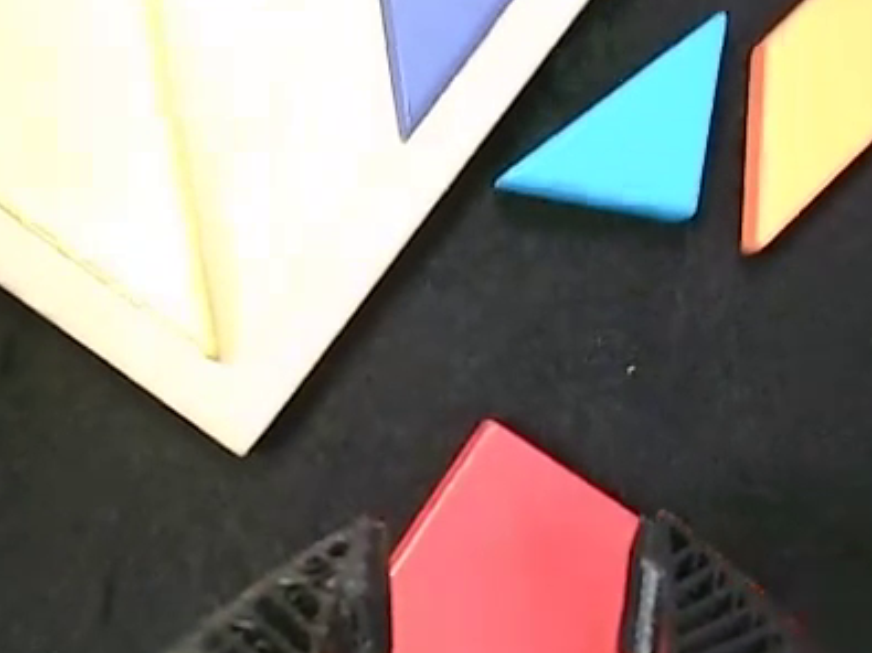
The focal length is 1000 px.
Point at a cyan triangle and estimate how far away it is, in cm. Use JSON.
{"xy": [636, 126], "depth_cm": 16.9}
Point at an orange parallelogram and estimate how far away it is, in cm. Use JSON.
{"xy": [857, 71], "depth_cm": 17.2}
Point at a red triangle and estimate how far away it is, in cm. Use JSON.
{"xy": [515, 612], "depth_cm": 17.6}
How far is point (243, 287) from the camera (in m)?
0.170
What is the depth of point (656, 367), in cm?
18.0
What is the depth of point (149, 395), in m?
0.171
